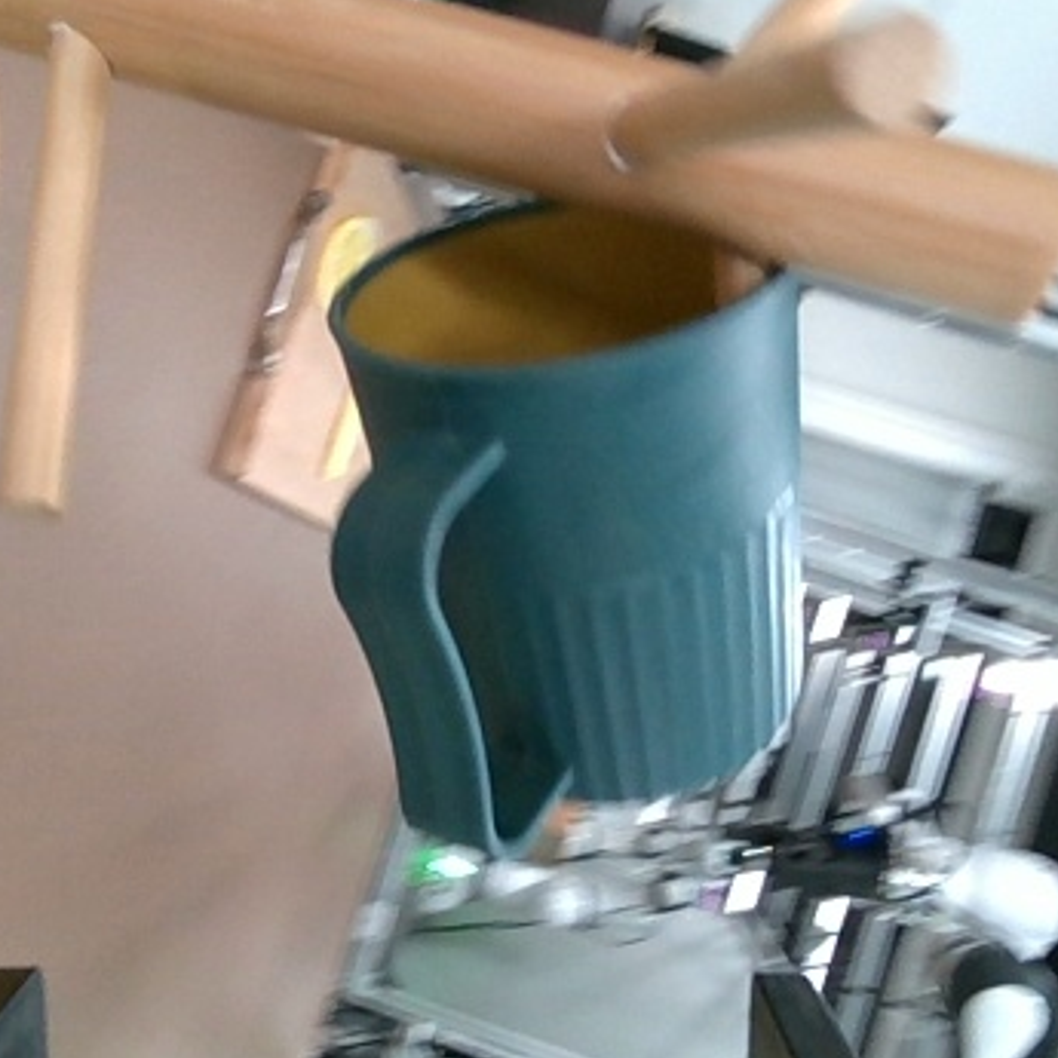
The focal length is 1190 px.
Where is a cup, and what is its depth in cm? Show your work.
Pixel: (568, 575)
Endpoints: (338, 530), (795, 530)
Apparent size = 795 − 338 = 457 px
Physical size ≈ 7.5 cm
Depth = focal length × physical size ÷ apparent size = 1190 × 7.5 ÷ 457 = 19.5 cm
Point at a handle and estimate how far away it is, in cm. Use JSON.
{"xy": [391, 532], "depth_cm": 17.2}
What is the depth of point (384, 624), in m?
0.179
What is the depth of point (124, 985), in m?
0.843
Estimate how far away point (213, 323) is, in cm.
63.2
